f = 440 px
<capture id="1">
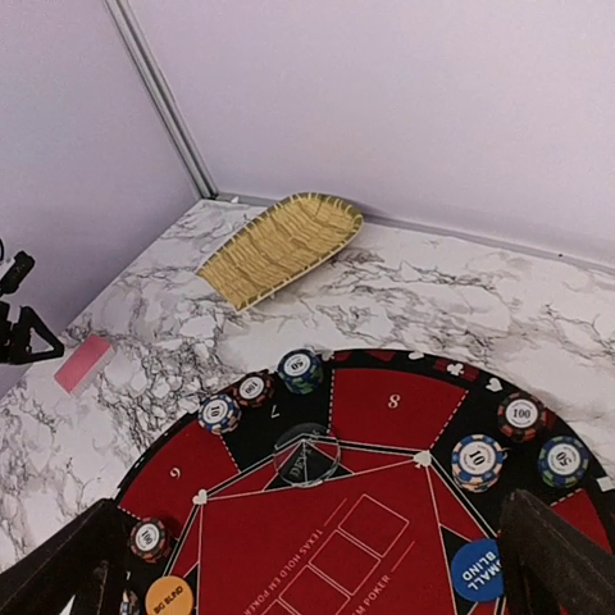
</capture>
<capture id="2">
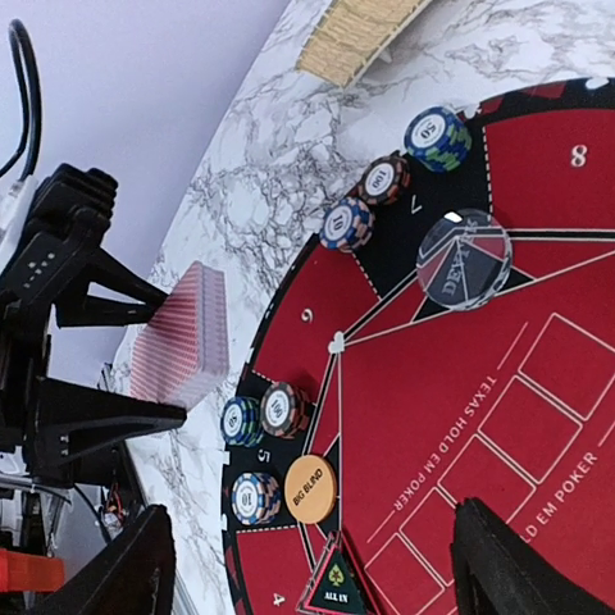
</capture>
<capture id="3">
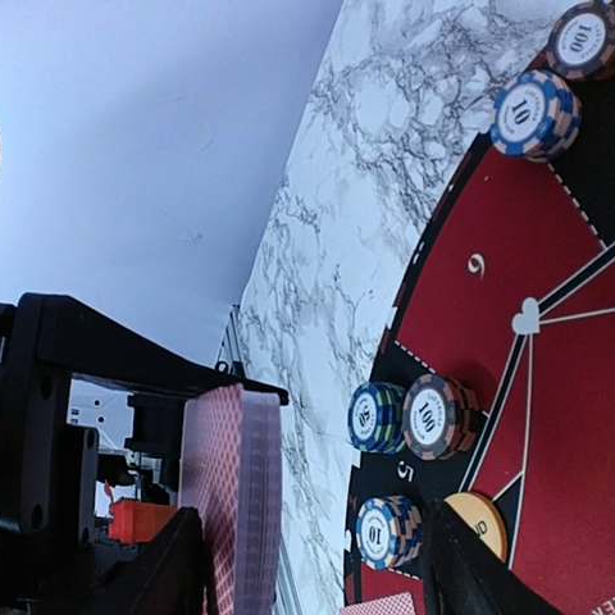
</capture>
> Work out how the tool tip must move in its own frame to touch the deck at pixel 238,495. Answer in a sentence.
In the tool frame, the deck at pixel 238,495 is offset from the fingertips by 16 mm to the left, 12 mm up and 0 mm forward.
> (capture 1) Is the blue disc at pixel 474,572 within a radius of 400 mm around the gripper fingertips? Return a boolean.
true
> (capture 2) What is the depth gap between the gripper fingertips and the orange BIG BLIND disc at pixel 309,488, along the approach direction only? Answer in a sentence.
In the gripper's forward direction, the gap from the tips to the orange BIG BLIND disc at pixel 309,488 measures 139 mm.
